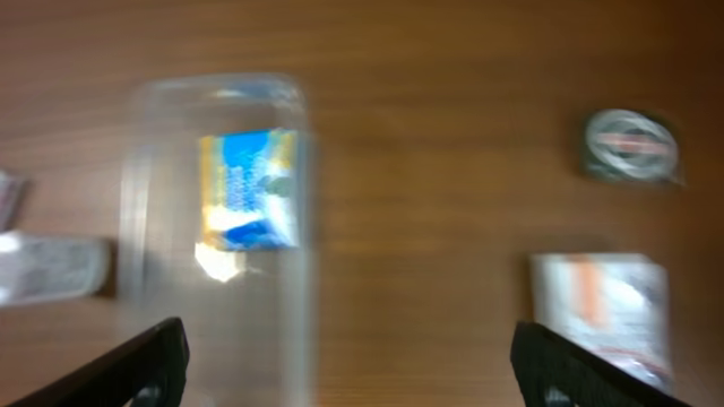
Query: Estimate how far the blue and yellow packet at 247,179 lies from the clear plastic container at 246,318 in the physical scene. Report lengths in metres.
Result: approx 0.138 m
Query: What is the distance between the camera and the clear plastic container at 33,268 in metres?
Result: Maybe 0.304 m.
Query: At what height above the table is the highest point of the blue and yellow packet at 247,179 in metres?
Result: It reaches 0.041 m.
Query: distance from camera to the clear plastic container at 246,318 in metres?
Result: 0.362 m from the camera.
